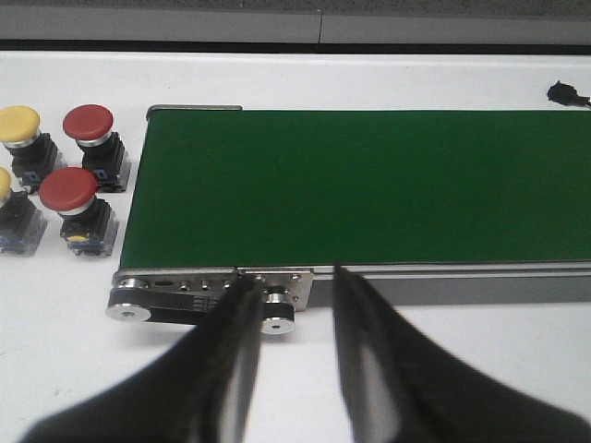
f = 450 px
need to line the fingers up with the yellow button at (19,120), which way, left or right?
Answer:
left
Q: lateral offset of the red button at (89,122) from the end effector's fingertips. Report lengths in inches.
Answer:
6.4 in left
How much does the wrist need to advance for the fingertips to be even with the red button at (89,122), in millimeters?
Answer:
274 mm
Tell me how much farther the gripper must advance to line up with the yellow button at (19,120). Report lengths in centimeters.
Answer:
27.4 cm
